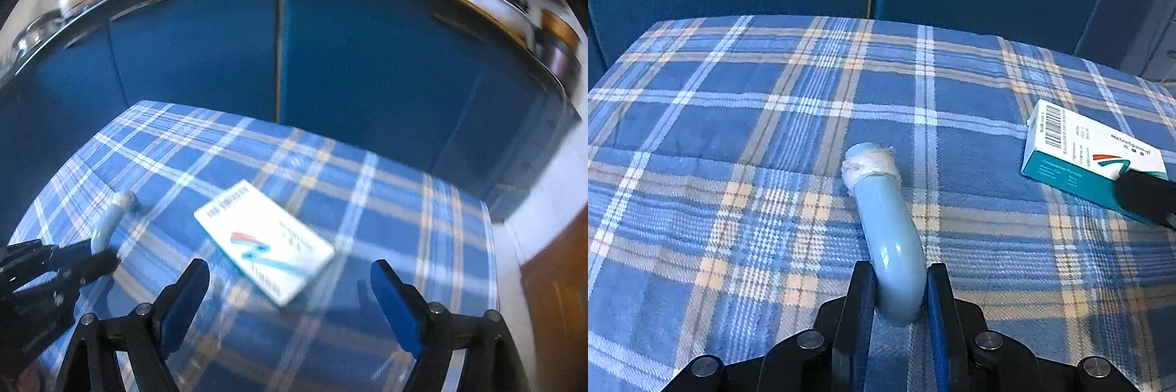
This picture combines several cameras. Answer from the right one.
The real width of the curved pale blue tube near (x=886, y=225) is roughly 0.7 in.
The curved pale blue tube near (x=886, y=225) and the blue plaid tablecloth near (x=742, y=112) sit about 4.6 in from each other.
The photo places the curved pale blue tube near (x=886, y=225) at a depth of 4.6 in.
